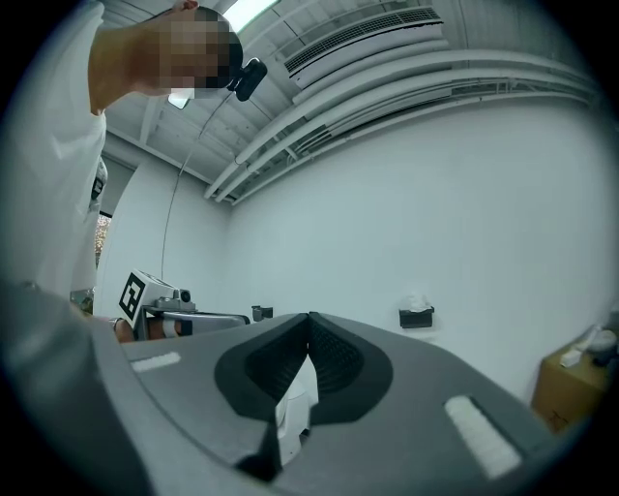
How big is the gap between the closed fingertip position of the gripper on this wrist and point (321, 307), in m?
0.934

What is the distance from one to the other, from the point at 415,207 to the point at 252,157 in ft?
5.988

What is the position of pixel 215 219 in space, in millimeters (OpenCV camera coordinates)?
(-1461, -405, 2011)

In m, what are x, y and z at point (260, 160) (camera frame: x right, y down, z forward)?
(-0.527, -0.915, 1.395)

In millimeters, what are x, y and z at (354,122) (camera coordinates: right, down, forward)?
(415, -1143, 1090)

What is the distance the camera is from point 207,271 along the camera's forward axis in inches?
69.47

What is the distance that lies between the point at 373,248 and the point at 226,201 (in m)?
2.391

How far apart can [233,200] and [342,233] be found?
1.931m

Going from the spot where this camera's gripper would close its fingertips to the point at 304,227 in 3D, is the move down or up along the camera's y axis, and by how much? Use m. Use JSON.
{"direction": "up", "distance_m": 0.213}

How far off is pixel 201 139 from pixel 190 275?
174.4 cm

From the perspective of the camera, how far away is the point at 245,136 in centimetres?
142.8

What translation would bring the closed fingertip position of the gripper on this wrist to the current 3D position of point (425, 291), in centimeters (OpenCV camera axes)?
(62.3, 19.0, 53.8)

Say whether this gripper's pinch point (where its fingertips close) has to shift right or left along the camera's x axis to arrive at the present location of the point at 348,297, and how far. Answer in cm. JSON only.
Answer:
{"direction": "right", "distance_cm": 25.2}

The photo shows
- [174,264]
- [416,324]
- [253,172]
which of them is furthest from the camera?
[253,172]

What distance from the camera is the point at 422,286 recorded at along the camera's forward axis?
66.0 centimetres

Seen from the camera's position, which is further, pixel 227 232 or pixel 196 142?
pixel 227 232

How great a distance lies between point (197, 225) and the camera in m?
1.763

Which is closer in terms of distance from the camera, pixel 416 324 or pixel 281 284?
pixel 416 324

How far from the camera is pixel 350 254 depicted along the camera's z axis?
0.949 metres

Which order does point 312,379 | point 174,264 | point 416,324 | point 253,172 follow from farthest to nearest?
1. point 253,172
2. point 174,264
3. point 312,379
4. point 416,324

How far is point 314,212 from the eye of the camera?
1.227 metres

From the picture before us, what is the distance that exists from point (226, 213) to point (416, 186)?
2.507 metres

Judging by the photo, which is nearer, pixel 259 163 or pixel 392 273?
pixel 392 273

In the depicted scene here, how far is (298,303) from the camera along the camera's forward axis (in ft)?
3.516

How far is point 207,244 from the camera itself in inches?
72.58

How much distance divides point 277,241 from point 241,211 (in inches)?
43.14

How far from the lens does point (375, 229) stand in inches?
35.34
